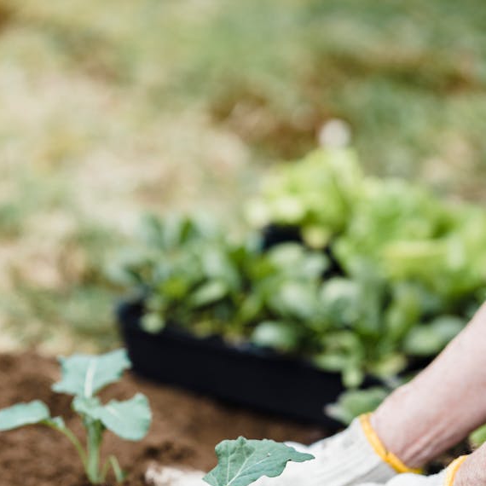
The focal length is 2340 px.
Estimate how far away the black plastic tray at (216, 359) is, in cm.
211.2
